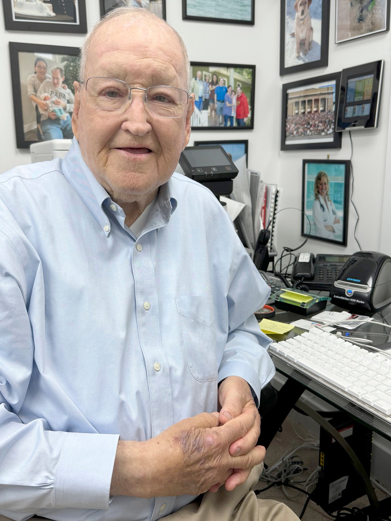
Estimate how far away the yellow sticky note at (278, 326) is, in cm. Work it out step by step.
Edges: (259, 322), (291, 329)
True size parallel to the image plane ≈ 9.5 cm
Apparent size = √((291 − 259)² + (329 − 322)²) = 33 px
Focal length ≈ 470 px
Distance from the camera = focal length × true size ÷ apparent size = 470 × 9.5 ÷ 33 = 135.3 cm
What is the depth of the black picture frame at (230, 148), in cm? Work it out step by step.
Edges: (194, 142), (247, 164)
True size parallel to the image plane ≈ 28.8 cm
Apparent size = √((247 − 194)² + (164 − 142)²) = 57 px
Distance from the camera = focal length × true size ÷ apparent size = 470 × 28.8 ÷ 57 = 237.5 cm
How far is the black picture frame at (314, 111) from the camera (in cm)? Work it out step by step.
Edges: (310, 77), (310, 149)
True size parallel to the image plane ≈ 32.9 cm
Apparent size = 149 − 77 = 72 px
Distance from the camera = focal length × true size ÷ apparent size = 470 × 32.9 ÷ 72 = 214.8 cm
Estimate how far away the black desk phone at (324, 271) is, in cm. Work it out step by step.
Edges: (293, 284), (350, 255)
True size parallel to the image plane ≈ 23.4 cm
Apparent size = √((350 − 293)² + (284 − 255)²) = 64 px
Distance from the camera = focal length × true size ÷ apparent size = 470 × 23.4 ÷ 64 = 171.8 cm
